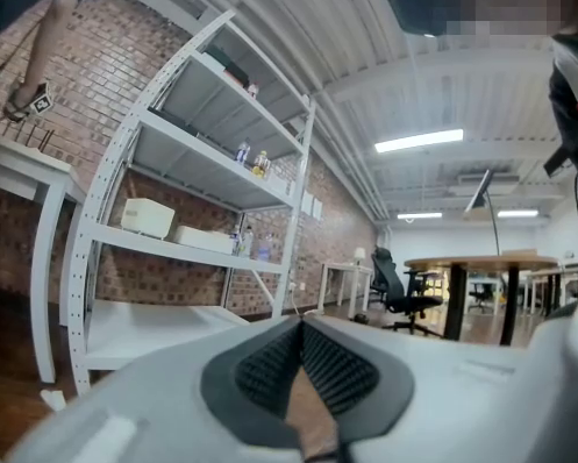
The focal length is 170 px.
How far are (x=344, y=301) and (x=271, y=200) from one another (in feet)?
9.377

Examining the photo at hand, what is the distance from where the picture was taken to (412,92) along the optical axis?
159.9cm

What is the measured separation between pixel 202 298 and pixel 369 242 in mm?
4365

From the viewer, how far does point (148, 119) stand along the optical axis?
442mm

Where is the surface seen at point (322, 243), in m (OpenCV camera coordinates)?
(0.496, 0.180, 2.544)

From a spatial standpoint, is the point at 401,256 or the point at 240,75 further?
the point at 401,256

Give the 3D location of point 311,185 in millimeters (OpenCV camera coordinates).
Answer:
(300, -626, 2325)

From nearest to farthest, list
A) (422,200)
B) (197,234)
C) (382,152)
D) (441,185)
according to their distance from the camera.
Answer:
(197,234) < (382,152) < (441,185) < (422,200)

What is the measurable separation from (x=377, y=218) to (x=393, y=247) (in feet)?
3.289

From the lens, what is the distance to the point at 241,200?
48.02 inches

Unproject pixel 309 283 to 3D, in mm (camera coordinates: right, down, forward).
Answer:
(279, 693, 2281)

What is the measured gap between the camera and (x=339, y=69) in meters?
1.631

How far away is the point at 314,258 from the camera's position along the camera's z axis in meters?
2.371

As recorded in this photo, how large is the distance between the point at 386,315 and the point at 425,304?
1016 mm

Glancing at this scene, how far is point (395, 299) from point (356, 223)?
2.409 m

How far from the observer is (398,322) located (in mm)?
1580

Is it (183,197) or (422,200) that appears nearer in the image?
(183,197)

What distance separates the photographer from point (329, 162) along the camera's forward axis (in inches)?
107.17

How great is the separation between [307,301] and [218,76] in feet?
7.832

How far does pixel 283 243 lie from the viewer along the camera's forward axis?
1916 millimetres

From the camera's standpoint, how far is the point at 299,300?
6.894ft

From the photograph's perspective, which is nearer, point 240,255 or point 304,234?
point 240,255

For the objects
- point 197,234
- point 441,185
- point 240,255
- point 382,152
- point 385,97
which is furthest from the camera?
point 441,185
